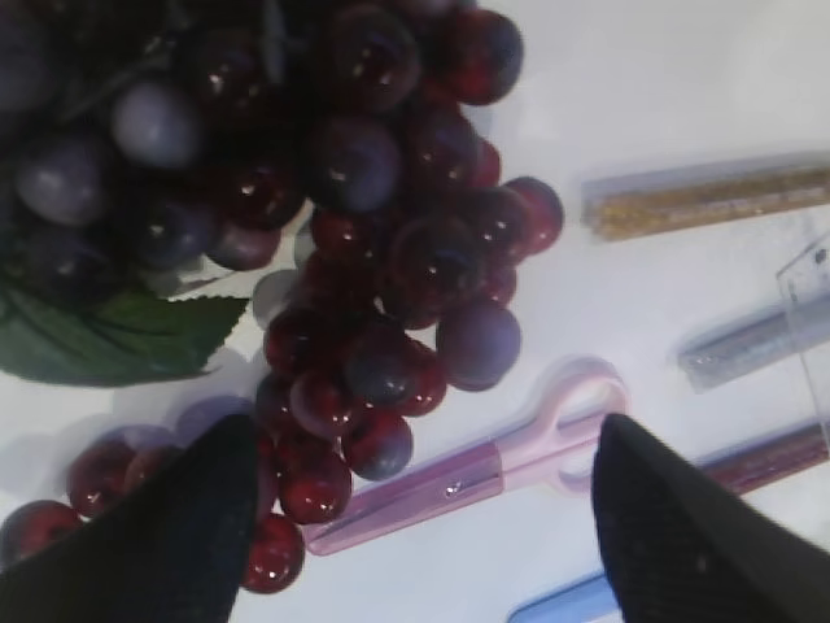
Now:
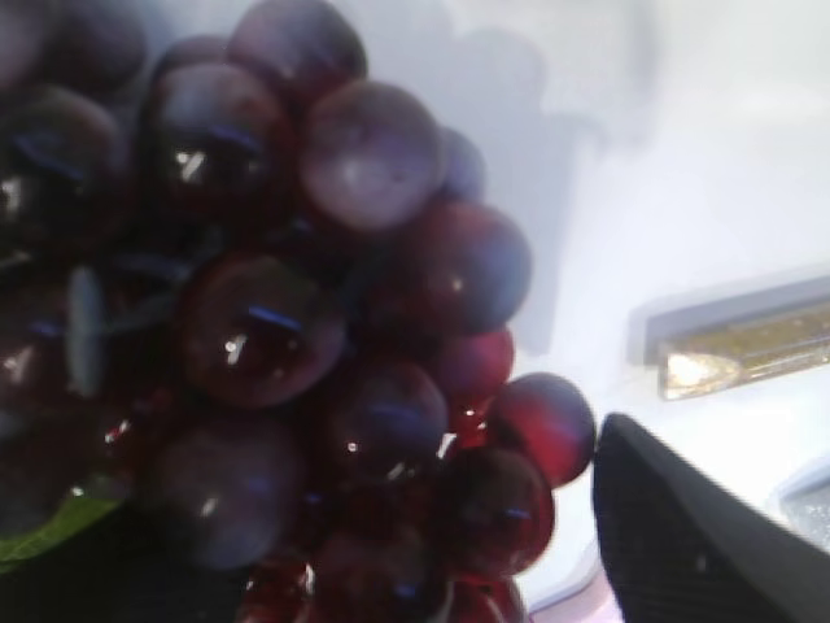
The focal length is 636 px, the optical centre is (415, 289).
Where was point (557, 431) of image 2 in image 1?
[537, 201]
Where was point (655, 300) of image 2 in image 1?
[589, 168]
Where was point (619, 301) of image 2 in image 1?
[564, 166]
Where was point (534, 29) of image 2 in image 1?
out of view
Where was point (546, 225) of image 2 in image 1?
[516, 95]
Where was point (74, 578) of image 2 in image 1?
on the gripper
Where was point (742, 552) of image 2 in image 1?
on the gripper
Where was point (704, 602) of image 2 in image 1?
on the gripper
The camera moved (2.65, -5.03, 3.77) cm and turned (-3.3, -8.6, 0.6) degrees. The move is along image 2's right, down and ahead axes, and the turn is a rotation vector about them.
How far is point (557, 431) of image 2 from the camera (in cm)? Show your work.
Match in image 1: (537, 201)
Lens distortion: small
With the camera's turn undone = (537, 201) rotated by (3.3, 8.6, -0.6) degrees = (640, 157)
Shift in y = 157 - 431 = -274 px
Pixels from centre = 157 - 289 = -132 px
Depth = (focal length * move down - pixels from centre * move ahead) / shift = (636 * (-5.03) - (-132) * 3.77) / (-274) = (-3199.08 - (-497.64)) / (-274) = -2701.44 / (-274) = 9.9 cm
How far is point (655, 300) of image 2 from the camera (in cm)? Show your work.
Match in image 1: (589, 168)
Lens distortion: small
With the camera's turn undone = (589, 168) rotated by (3.3, 8.6, -0.6) degrees = (698, 119)
Shift in y = 119 - 300 = -181 px
Pixels from centre = 119 - 289 = -170 px
Depth = (focal length * move down - pixels from centre * move ahead) / shift = (636 * (-5.03) - (-170) * 3.77) / (-181) = (-3199.08 - (-640.9)) / (-181) = -2558.18 / (-181) = 14.1 cm
